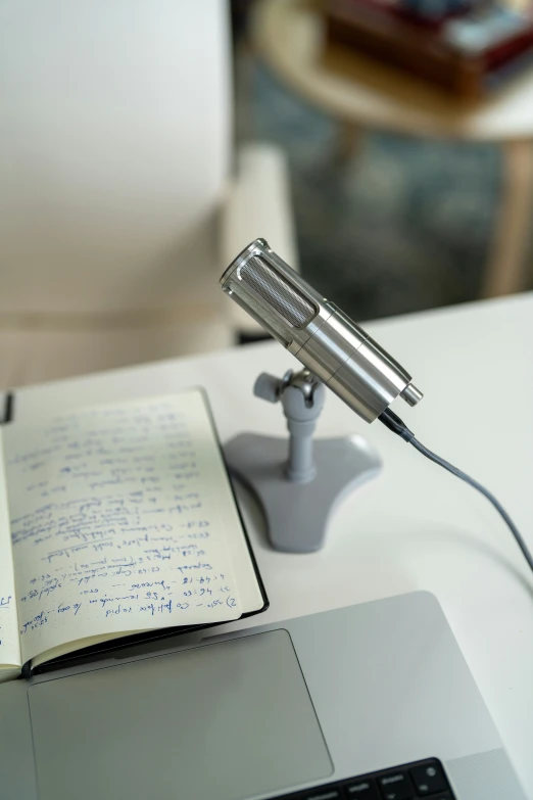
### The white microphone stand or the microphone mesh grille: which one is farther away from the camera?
The white microphone stand

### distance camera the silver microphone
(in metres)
0.687 m

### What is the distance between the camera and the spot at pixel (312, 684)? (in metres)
0.705 m

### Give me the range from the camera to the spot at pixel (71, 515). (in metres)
0.765 m

